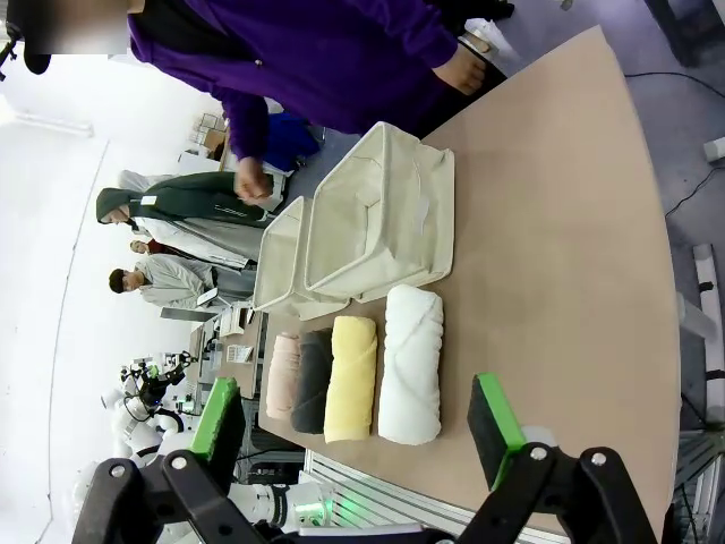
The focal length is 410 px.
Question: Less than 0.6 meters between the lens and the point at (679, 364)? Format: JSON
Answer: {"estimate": true}

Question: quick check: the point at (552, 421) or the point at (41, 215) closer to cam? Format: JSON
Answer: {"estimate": "point at (552, 421)"}

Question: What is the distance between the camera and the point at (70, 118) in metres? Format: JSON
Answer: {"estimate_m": 4.19}

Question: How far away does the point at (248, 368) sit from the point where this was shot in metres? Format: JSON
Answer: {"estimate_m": 2.14}

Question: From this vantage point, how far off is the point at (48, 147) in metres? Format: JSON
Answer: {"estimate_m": 4.40}

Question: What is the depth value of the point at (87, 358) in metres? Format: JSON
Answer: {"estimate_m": 4.20}

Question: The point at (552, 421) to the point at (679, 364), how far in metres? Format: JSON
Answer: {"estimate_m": 0.15}

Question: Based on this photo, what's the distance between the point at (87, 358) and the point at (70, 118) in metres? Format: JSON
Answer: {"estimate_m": 3.17}

